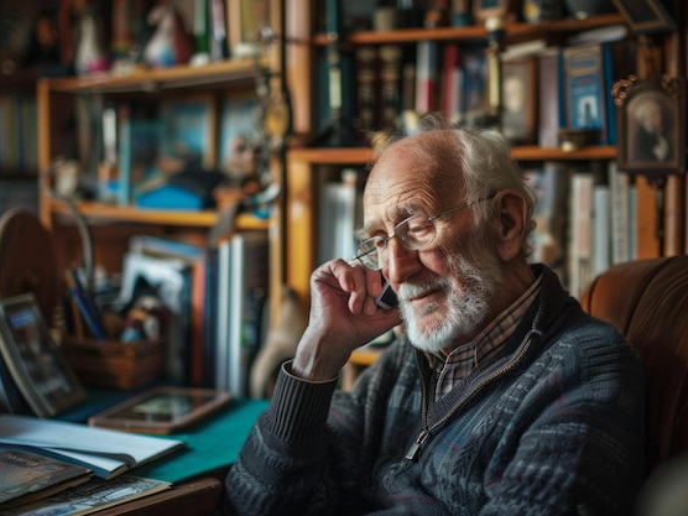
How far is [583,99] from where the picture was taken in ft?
6.67

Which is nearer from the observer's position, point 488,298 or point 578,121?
point 488,298

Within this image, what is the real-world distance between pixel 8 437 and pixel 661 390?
1.14 m

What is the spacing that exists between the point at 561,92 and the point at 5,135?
2015 mm

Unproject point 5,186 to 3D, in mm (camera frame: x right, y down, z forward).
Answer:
(-1238, -263, 3195)

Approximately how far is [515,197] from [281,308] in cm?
86

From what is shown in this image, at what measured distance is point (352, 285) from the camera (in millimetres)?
1607

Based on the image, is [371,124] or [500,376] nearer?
[500,376]

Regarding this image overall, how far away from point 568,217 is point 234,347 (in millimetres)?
904

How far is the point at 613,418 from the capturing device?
3.98 feet

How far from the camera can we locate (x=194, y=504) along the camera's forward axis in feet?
4.85

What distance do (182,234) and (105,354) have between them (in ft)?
2.81

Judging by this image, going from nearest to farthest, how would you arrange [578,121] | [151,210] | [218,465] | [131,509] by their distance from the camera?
1. [131,509]
2. [218,465]
3. [578,121]
4. [151,210]

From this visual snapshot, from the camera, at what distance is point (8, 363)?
179cm

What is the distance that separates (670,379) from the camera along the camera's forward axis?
1370mm

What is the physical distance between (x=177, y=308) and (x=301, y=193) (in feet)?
1.47

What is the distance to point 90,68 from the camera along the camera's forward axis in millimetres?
2784

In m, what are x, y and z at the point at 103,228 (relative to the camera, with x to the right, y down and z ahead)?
(-0.78, -0.10, 2.84)

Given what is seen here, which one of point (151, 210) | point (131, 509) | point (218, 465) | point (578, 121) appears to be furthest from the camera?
point (151, 210)

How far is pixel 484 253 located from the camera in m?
1.50

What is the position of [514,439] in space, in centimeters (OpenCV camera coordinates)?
(25, 27, 129)

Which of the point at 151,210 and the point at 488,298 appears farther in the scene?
the point at 151,210

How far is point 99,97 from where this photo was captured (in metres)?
2.89
